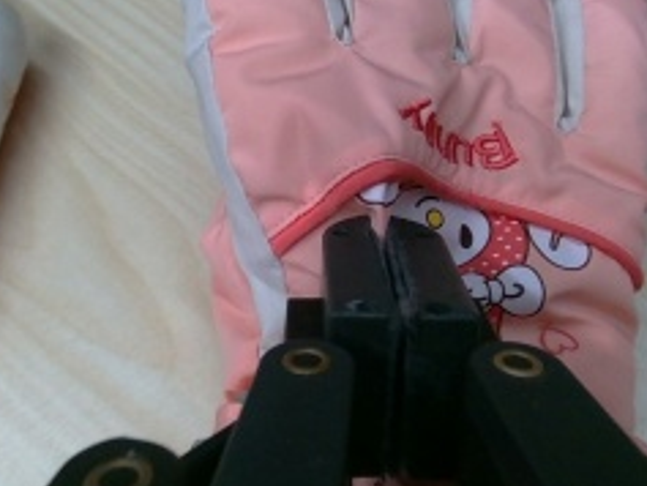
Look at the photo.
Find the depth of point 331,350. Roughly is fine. 7 centimetres
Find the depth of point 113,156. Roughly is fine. 17 centimetres
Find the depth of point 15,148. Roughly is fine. 18 centimetres
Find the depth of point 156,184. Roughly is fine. 17 centimetres
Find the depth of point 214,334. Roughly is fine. 15 centimetres
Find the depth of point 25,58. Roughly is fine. 17 centimetres
